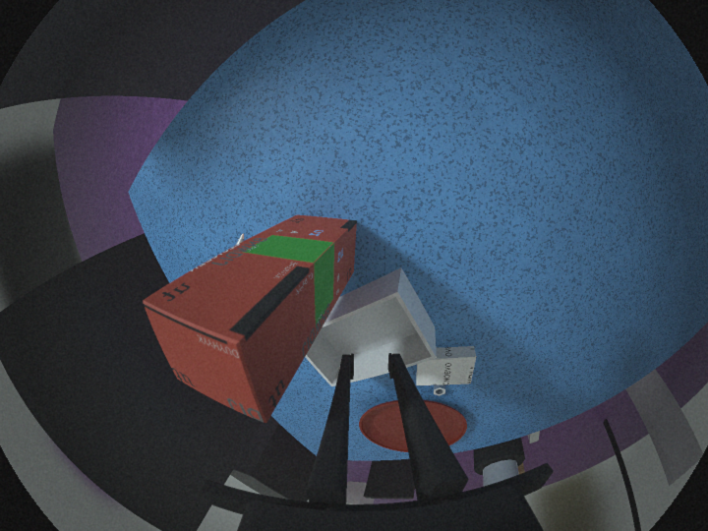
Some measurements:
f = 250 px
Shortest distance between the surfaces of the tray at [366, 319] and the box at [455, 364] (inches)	0.6
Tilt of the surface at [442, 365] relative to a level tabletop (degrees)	0
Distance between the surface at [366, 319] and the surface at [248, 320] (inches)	6.2
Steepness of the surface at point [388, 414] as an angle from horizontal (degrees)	0
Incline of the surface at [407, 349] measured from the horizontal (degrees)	90
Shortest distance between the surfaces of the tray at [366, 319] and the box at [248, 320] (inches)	0.6
